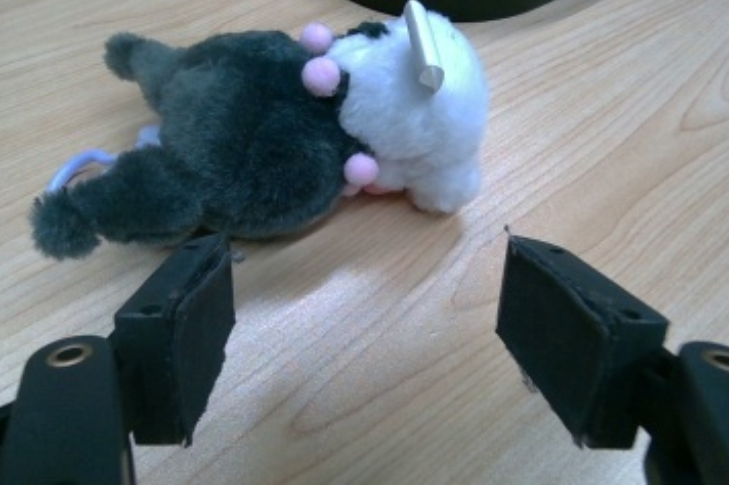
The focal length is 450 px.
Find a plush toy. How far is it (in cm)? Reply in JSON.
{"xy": [302, 121], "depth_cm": 12.0}
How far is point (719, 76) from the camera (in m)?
0.193
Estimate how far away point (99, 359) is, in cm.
6.5
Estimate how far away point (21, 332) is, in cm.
13.3
